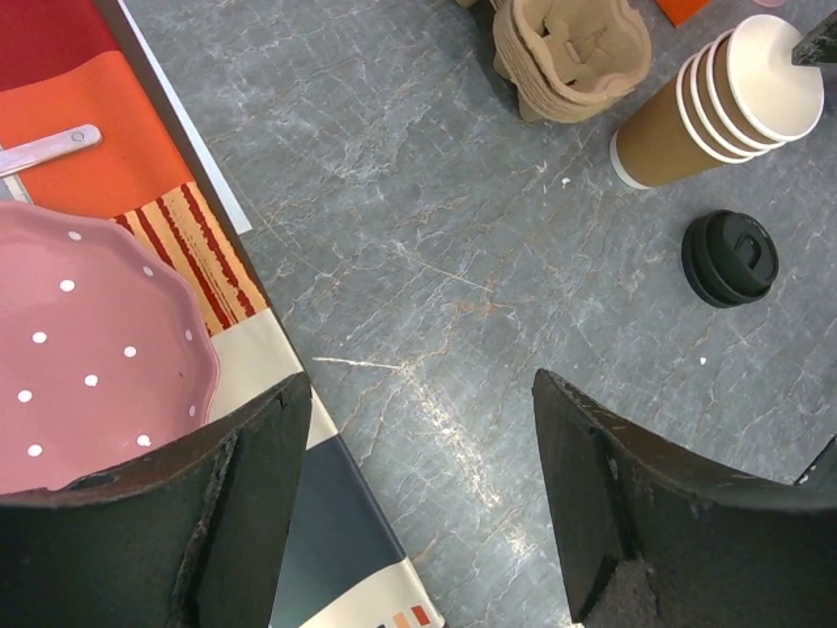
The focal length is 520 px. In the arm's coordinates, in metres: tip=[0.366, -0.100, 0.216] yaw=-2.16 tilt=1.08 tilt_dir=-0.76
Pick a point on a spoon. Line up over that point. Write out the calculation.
Spoon: at (46, 144)
Spot straight below the gripper: (331, 395)
Gap right in the picture ≈ -0.173 m
Gap up in the picture ≈ 0.144 m
Picture right, in the arm's axes = (cos(yaw), sin(yaw)) = (cos(-2.16), sin(-2.16)) = (-0.556, -0.831)
Picture up, in the arm's axes = (-sin(yaw), cos(yaw)) = (0.831, -0.556)
Move = gap right · picture right + gap up · picture up = -0.173 · (-0.556, -0.831) + 0.144 · (0.831, -0.556) = (0.216, 0.064) m
Target = tip + move = (0.366, -0.100) + (0.216, 0.064) = (0.582, -0.036) m
Distance to move = √(0.216² + 0.064²) = 0.225 m
Lined up to begin with (within 0.02 m)? 0.225 ≥ 0.02, so no
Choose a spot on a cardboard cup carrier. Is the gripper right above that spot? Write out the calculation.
Cardboard cup carrier: at (572, 52)
Spot straight below the gripper: (331, 395)
Gap right in the picture ≈ 0.181 m
Gap up in the picture ≈ 0.273 m
Picture right, in the arm's axes = (cos(yaw), sin(yaw)) = (cos(-2.16), sin(-2.16)) = (-0.556, -0.831)
Picture up, in the arm's axes = (-sin(yaw), cos(yaw)) = (0.831, -0.556)
Move = gap right · picture right + gap up · picture up = 0.181 · (-0.556, -0.831) + 0.273 · (0.831, -0.556) = (0.126, -0.302) m
Target = tip + move = (0.366, -0.100) + (0.126, -0.302) = (0.492, -0.402) m
Distance to move = √(0.126² + (-0.302)²) = 0.327 m
Lined up (within 0.02 m)? 0.327 ≥ 0.02, so no
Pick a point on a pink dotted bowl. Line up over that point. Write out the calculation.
Pink dotted bowl: at (92, 353)
Spot straight below the gripper: (331, 395)
Gap right in the picture ≈ -0.138 m
Gap up in the picture ≈ 0.022 m
Picture right, in the arm's axes = (cos(yaw), sin(yaw)) = (cos(-2.16), sin(-2.16)) = (-0.556, -0.831)
Picture up, in the arm's axes = (-sin(yaw), cos(yaw)) = (0.831, -0.556)
Move = gap right · picture right + gap up · picture up = -0.138 · (-0.556, -0.831) + 0.022 · (0.831, -0.556) = (0.095, 0.102) m
Target = tip + move = (0.366, -0.100) + (0.095, 0.102) = (0.461, 0.002) m
Distance to move = √(0.095² + 0.102²) = 0.139 m
Lined up to begin with (within 0.02 m)? 0.139 ≥ 0.02, so no
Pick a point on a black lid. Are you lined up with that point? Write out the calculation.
Black lid: at (729, 258)
Spot straight below the gripper: (331, 395)
Gap right in the picture ≈ 0.336 m
Gap up in the picture ≈ 0.118 m
Picture right, in the arm's axes = (cos(yaw), sin(yaw)) = (cos(-2.16), sin(-2.16)) = (-0.556, -0.831)
Picture up, in the arm's axes = (-sin(yaw), cos(yaw)) = (0.831, -0.556)
Move = gap right · picture right + gap up · picture up = 0.336 · (-0.556, -0.831) + 0.118 · (0.831, -0.556) = (-0.089, -0.345) m
Target = tip + move = (0.366, -0.100) + (-0.089, -0.345) = (0.277, -0.445) m
Distance to move = √((-0.089)² + (-0.345)²) = 0.356 m
Lined up (within 0.02 m)? 0.356 ≥ 0.02, so no
